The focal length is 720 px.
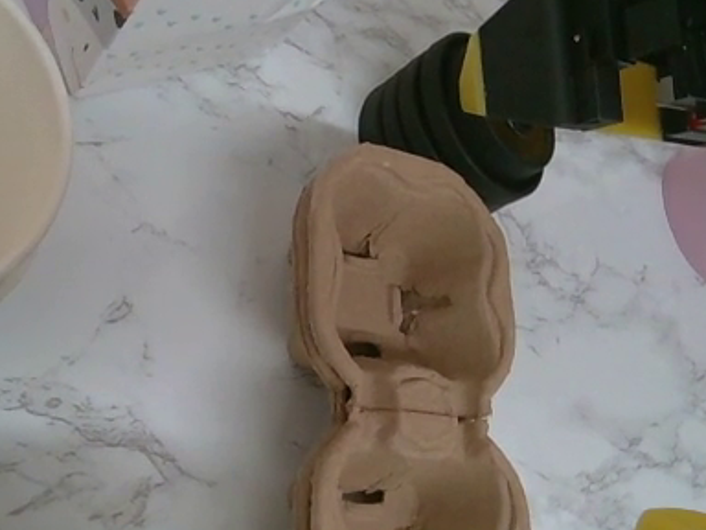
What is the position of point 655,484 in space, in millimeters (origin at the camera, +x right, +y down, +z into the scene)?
(185, 136, 459)

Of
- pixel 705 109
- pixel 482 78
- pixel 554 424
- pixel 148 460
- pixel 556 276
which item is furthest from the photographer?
pixel 556 276

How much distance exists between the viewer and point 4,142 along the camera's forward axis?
163 mm

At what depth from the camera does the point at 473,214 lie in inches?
13.08

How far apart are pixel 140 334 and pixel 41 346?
0.131ft

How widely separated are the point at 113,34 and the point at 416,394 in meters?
0.175

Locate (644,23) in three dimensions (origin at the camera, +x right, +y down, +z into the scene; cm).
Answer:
(10.2, -8.5, 27.4)

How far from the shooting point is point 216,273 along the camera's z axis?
1.011ft

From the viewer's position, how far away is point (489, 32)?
1.006ft

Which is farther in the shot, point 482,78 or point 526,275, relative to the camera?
point 526,275

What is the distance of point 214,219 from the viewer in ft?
1.035

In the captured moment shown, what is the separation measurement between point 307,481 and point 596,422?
249 mm

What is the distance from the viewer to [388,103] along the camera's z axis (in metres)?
0.368

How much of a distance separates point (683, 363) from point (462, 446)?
0.280 m

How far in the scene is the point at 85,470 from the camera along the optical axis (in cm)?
24.9

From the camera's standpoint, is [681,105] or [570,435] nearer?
[681,105]

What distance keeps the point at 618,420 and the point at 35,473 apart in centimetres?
34.8

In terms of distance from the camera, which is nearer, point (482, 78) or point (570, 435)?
point (482, 78)

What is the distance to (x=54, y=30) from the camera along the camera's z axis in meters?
0.280

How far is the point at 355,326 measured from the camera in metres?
0.325

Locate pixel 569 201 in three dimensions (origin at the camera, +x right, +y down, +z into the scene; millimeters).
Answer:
(137, -40, 489)

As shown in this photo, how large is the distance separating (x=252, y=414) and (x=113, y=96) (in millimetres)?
148

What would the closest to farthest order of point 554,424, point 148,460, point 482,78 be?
1. point 148,460
2. point 482,78
3. point 554,424
